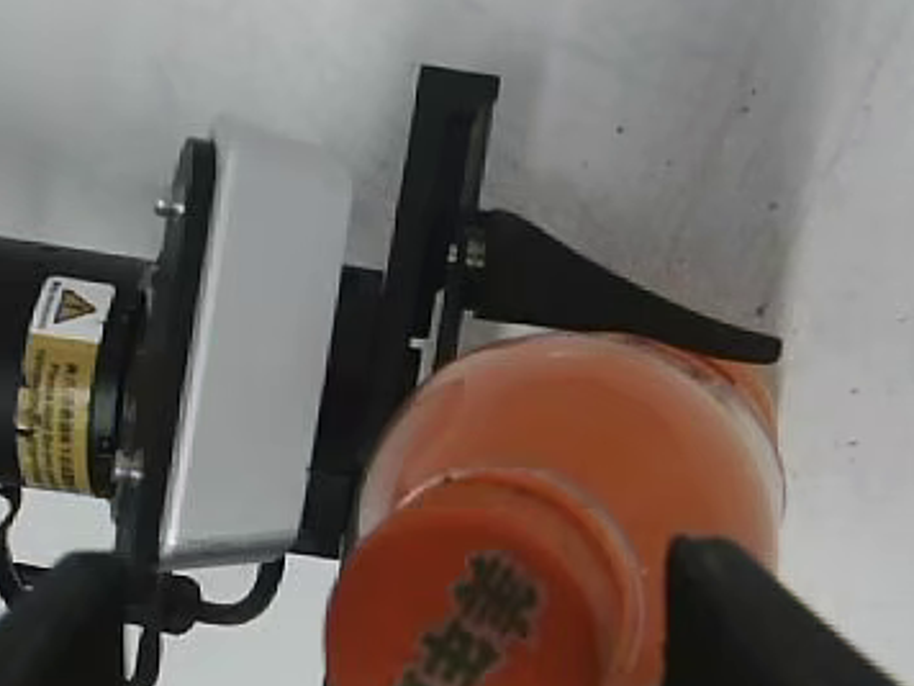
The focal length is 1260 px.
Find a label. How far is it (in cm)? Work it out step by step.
Location: (70, 317)
Endpoints: (49, 486), (74, 277)
Span in the image = √((74 − 49)² + (486 − 277)²) = 210 px
Actual span ≈ 4.7 cm
Depth = focal length × actual span / span in the image = 1260 × 4.7 / 210 = 28.2 cm
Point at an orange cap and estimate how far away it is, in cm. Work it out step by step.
Location: (473, 612)
Endpoints: (336, 592), (606, 665)
Span in the image = √((606 − 336)² + (665 − 592)²) = 280 px
Actual span ≈ 2.9 cm
Depth = focal length × actual span / span in the image = 1260 × 2.9 / 280 = 13.1 cm
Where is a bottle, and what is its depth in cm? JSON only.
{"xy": [532, 489], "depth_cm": 13.8}
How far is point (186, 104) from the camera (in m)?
0.38
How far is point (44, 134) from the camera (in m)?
0.39
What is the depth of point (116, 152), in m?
0.39
